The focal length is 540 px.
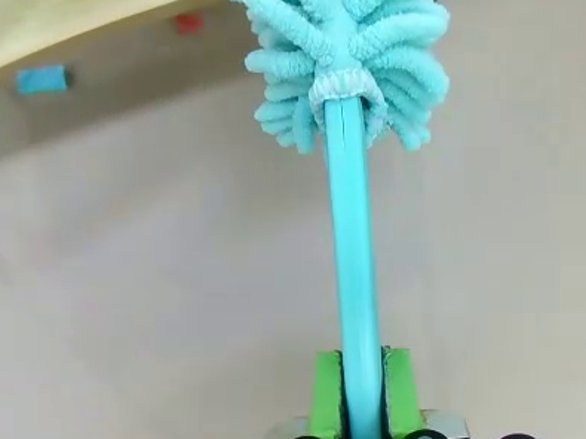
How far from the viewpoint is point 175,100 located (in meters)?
0.413

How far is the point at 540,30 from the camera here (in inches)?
17.51

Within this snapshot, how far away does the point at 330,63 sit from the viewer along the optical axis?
12.8 centimetres

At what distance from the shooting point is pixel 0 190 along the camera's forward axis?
39.4 centimetres

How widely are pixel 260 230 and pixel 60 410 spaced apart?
0.213 meters

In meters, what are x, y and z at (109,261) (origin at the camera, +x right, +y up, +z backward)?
(-0.140, -0.032, -0.394)

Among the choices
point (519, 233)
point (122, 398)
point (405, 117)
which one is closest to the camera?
point (405, 117)

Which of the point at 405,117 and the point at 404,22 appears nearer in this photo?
the point at 404,22

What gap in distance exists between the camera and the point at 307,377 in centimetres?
39.4

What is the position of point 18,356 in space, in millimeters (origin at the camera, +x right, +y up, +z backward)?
(-218, -107, -380)

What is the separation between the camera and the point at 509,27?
0.442 meters

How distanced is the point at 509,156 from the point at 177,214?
275mm

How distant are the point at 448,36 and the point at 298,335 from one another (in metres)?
0.281

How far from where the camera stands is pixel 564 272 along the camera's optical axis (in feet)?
1.372

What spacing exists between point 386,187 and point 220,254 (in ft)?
0.452

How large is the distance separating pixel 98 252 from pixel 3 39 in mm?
191

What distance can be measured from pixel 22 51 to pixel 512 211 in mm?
374

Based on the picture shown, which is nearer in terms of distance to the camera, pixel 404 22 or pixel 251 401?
pixel 404 22

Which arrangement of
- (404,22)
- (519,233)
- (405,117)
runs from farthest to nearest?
1. (519,233)
2. (405,117)
3. (404,22)

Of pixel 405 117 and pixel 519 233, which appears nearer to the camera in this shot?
pixel 405 117

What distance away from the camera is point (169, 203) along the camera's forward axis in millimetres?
403

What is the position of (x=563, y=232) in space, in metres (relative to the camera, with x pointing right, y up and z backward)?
(0.231, -0.010, -0.422)

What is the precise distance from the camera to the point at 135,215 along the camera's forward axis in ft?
1.311
